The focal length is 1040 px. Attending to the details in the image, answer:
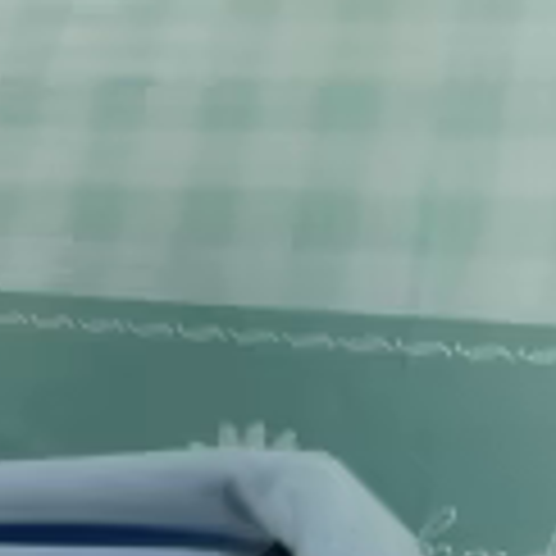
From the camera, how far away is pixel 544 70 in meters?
0.608

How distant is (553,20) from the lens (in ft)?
2.015

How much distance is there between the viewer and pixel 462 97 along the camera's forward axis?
616 mm

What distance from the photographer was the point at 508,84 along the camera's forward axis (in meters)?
0.611

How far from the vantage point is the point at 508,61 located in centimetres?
61.5

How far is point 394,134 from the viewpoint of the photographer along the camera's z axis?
2.032 feet

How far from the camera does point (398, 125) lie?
0.620 meters

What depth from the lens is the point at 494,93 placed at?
24.09 inches

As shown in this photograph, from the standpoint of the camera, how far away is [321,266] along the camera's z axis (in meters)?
0.609
